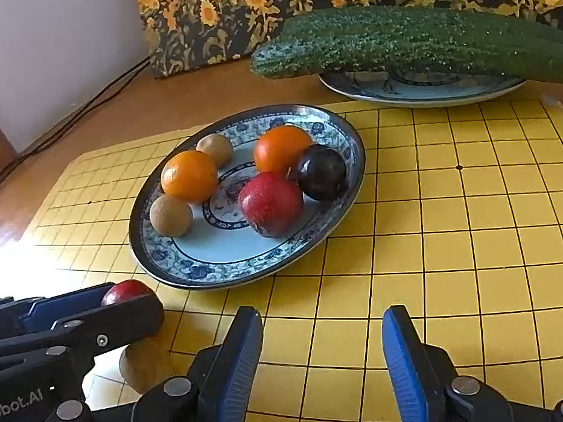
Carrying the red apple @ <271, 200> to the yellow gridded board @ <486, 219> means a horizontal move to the right in the frame.
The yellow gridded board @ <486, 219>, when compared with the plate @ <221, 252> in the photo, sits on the right.
